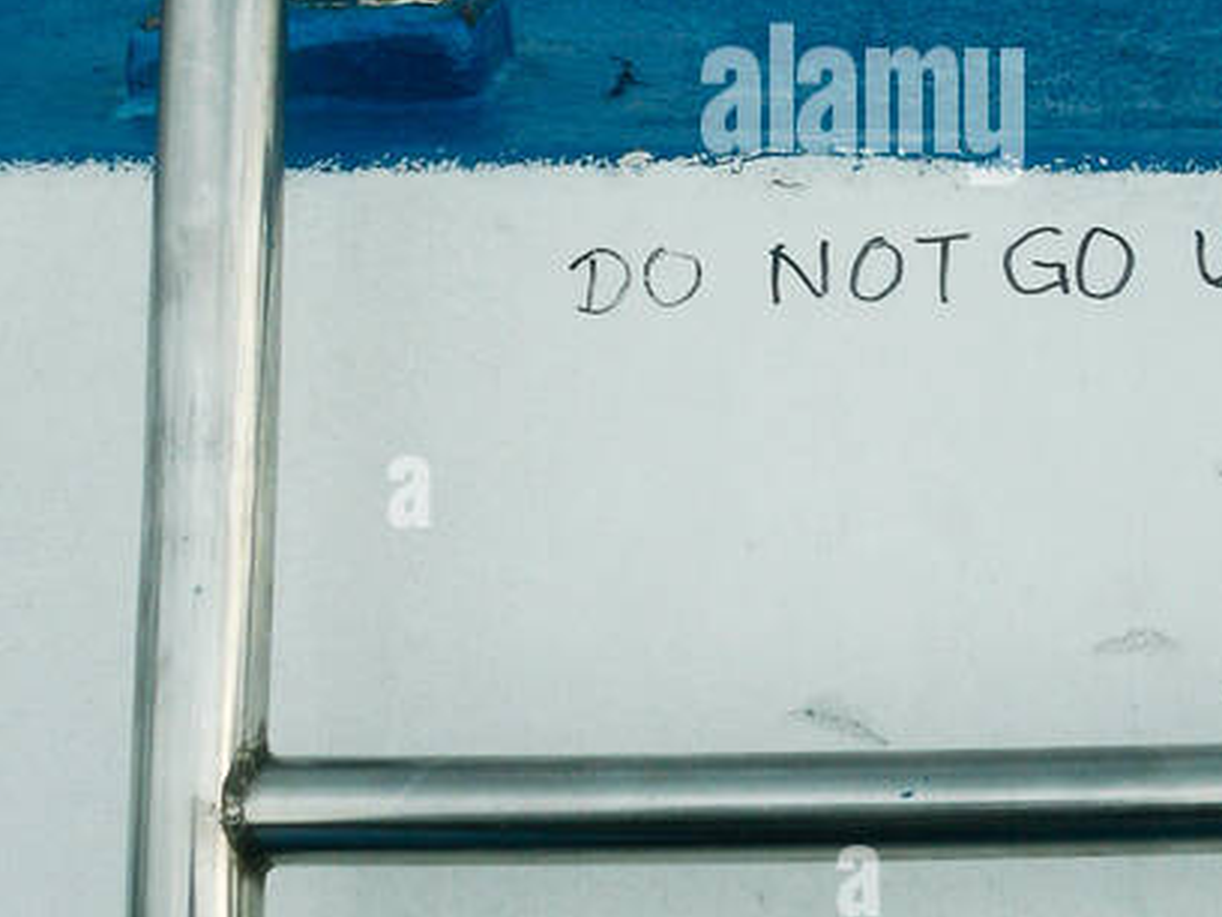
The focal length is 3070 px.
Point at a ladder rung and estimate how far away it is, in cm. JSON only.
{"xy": [1049, 789], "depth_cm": 59.0}
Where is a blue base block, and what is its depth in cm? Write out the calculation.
Position in the image: (369, 55)
Endpoints: (124, 76), (507, 43)
Apparent span = sqrt((507 - 124)^2 + (76 - 43)^2) = 384 px
Actual span ≈ 10.5 cm
Depth = focal length * actual span / apparent span = 3070 * 10.5 / 384 = 83.9 cm
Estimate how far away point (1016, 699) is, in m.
0.741
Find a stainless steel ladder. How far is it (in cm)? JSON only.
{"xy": [1070, 804], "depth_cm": 59.0}
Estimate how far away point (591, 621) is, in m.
0.746
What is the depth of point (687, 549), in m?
0.748
